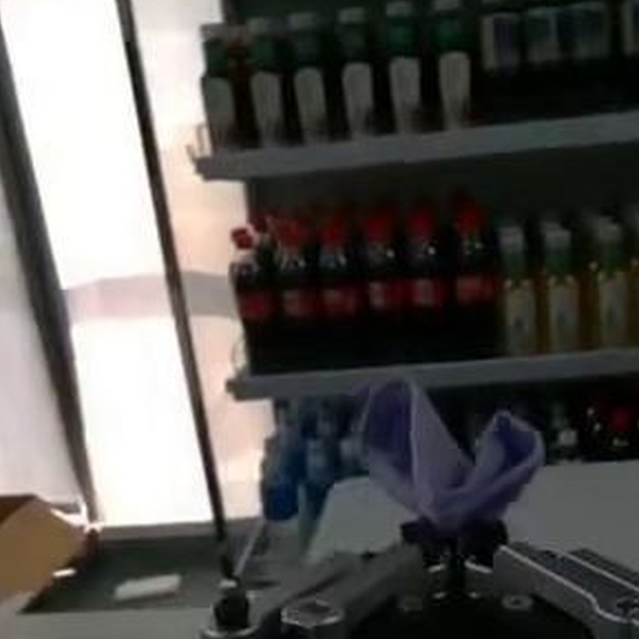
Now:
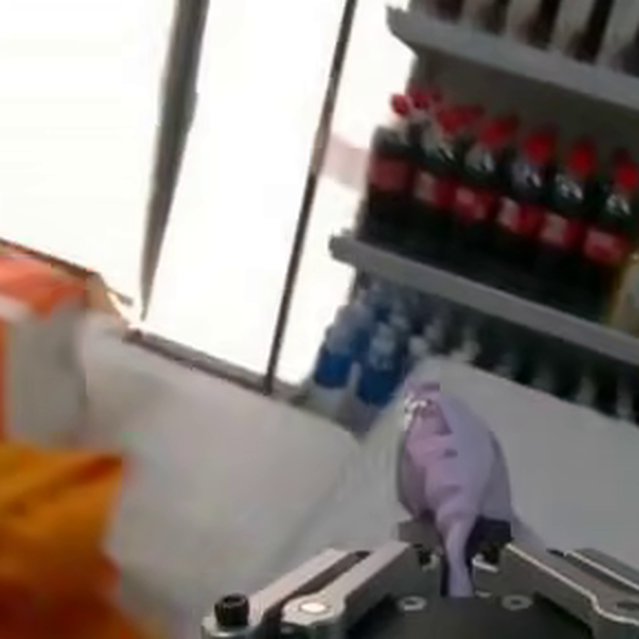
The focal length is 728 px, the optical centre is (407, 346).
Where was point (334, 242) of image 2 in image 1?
[232, 385]
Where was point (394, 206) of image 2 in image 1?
[272, 331]
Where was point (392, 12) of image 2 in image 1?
[199, 161]
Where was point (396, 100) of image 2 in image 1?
[237, 234]
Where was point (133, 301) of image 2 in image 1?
[78, 506]
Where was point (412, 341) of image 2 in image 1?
[342, 444]
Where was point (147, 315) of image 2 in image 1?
[95, 513]
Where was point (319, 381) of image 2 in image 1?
[271, 516]
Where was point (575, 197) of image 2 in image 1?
[431, 255]
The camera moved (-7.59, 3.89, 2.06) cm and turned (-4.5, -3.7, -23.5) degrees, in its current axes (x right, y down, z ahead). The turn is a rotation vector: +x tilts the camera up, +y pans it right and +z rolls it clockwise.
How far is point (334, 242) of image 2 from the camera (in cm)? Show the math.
Match in image 1: (232, 385)
Lens distortion: small
With the camera's turn undone = (232, 385) rotated by (4.5, 3.7, 23.5) degrees = (290, 266)
Disparity in x = 290 - 334 = -44 px
Pixels from centre = 290 - 407 = -117 px
Depth = (focal length × move right - pixels from centre × move ahead) / disparity = (728 × (-7.59) - (-117) × 2.06) / (-44) = (-5525.52 - (-241.02)) / (-44) = -5284.5 / (-44) = 120.1 cm
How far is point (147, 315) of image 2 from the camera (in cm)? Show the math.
Match in image 1: (95, 513)
Lens distortion: small
With the camera's turn undone = (95, 513) rotated by (4.5, 3.7, 23.5) degrees = (123, 328)
Disparity in x = 123 - 147 = -24 px
Pixels from centre = 123 - 407 = -284 px
Depth = (focal length × move right - pixels from centre × move ahead) / disparity = (728 × (-7.59) - (-284) × 2.06) / (-24) = (-5525.52 - (-585.04)) / (-24) = -4940.48 / (-24) = 205.9 cm
